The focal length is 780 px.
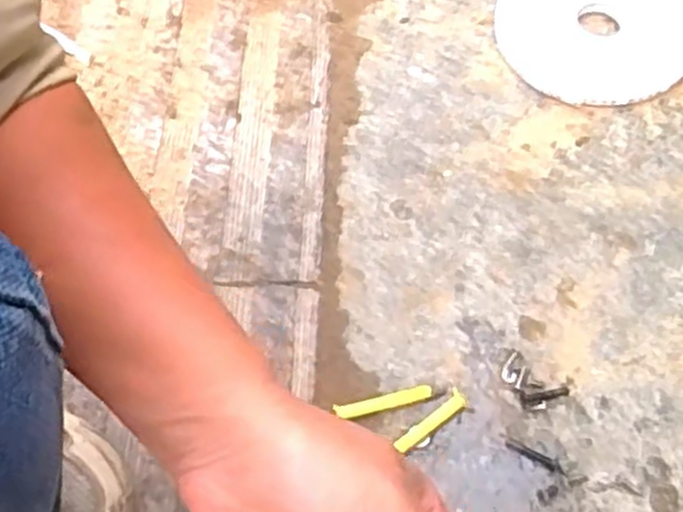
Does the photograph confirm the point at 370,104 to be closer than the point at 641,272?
No

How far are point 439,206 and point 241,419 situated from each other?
0.345m

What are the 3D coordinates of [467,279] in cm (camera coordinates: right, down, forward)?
(9.1, 1.6, 56.5)

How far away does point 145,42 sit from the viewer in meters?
0.670

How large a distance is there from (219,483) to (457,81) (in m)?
0.454

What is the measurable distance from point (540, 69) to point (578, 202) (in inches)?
4.97

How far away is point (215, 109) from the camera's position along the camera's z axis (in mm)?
634

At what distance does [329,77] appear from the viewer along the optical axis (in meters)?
0.653

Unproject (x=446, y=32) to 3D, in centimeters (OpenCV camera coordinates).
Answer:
(9.2, -19.7, 67.3)

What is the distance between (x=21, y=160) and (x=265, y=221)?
305mm

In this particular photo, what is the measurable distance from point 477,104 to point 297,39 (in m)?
0.166

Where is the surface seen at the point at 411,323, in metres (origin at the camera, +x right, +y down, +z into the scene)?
(0.049, 0.047, 0.550)

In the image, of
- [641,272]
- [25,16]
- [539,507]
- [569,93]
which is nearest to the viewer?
[25,16]

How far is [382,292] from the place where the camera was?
56.3cm

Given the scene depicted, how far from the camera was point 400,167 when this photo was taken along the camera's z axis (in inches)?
24.07

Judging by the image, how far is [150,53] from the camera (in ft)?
2.183

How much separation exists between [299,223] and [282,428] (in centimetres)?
31.5

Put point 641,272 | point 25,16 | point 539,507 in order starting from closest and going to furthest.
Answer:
1. point 25,16
2. point 539,507
3. point 641,272

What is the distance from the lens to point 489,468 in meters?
0.505

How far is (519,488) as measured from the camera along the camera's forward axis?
498mm

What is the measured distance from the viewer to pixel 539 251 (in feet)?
1.884

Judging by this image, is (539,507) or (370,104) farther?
(370,104)
